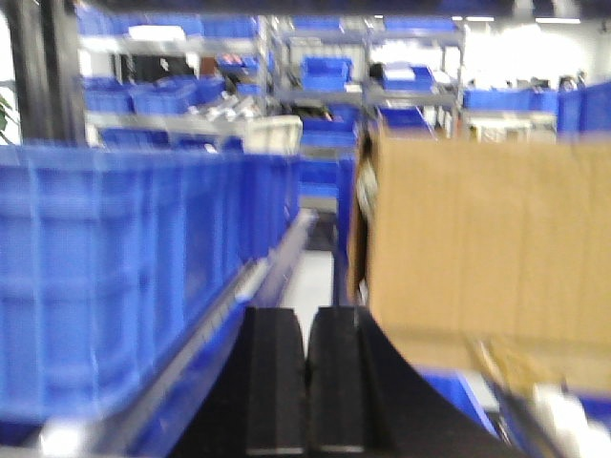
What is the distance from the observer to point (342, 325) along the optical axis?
0.105 meters

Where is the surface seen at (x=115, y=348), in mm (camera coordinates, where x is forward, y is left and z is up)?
(309, 126, -88)

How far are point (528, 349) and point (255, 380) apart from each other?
341 mm

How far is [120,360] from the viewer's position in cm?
31.2

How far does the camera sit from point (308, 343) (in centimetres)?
10.0

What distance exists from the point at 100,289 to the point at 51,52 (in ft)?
2.522

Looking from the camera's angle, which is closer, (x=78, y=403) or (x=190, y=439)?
(x=190, y=439)

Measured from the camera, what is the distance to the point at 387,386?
3.30 inches

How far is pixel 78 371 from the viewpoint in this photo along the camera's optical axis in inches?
11.44

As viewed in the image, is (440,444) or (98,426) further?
(98,426)

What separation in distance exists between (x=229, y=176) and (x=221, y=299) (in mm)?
153

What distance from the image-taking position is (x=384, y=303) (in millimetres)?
372

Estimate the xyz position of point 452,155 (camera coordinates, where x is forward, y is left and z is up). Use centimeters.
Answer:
(35.2, -10.9, 4.5)

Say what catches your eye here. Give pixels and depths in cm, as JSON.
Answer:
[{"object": "brown cardboard box", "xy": [487, 247], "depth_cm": 36.1}]

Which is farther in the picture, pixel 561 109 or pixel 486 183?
pixel 561 109

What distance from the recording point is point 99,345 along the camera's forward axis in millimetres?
297

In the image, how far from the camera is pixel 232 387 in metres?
0.085

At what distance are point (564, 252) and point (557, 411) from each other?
4.53 inches
